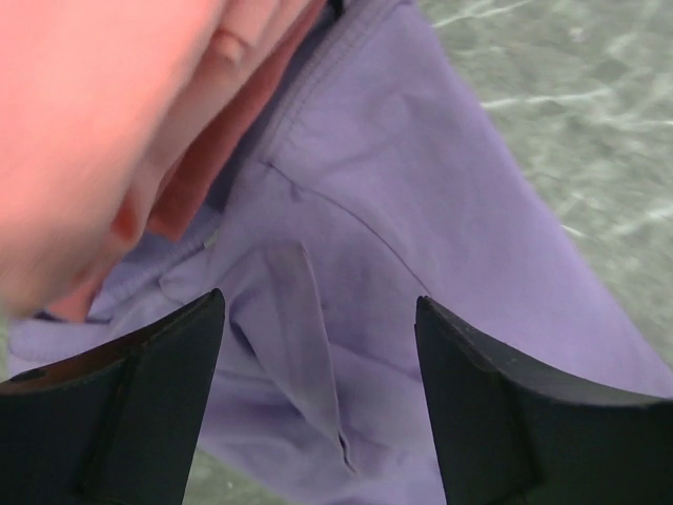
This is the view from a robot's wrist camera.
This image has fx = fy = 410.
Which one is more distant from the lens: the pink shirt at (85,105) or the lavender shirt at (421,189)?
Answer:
lavender shirt
